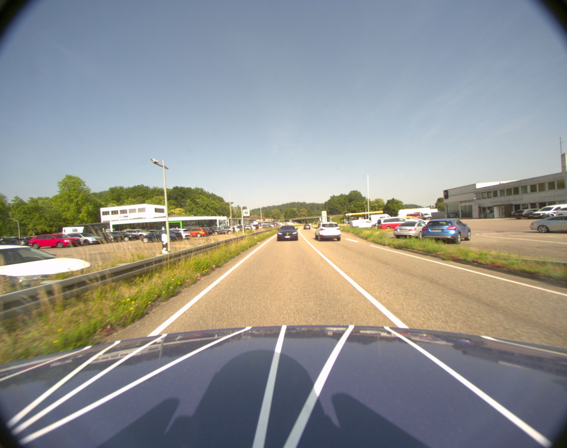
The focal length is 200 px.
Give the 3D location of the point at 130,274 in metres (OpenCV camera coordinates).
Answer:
(-3.25, 1.02, 4.21)

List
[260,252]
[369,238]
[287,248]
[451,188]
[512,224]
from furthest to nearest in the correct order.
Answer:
[451,188]
[512,224]
[369,238]
[287,248]
[260,252]

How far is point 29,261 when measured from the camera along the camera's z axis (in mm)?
5413

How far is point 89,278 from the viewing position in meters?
3.74

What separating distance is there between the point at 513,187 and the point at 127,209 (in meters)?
98.8

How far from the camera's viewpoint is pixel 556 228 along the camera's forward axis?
15012 mm

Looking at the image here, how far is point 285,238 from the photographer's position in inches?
836

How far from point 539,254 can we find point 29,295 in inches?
620

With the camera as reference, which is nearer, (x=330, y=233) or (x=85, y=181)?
(x=330, y=233)

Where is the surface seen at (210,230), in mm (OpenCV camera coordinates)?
(-12915, 782, 34778)

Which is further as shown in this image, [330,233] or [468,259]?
[330,233]

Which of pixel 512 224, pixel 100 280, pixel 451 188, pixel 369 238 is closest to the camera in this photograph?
pixel 100 280

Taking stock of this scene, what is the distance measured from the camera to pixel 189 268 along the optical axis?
5.93 m

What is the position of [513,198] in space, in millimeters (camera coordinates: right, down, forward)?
(41593, -5034, 36175)

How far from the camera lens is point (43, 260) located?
5.71 metres

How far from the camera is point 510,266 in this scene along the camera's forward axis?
570 centimetres

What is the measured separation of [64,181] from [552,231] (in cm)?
10081

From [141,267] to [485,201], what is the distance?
5880 cm

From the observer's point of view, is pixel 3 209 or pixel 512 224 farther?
pixel 3 209

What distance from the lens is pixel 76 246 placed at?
2283 cm

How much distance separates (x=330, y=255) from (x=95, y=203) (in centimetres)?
9470

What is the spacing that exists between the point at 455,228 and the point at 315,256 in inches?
334

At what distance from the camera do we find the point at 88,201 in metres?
67.6
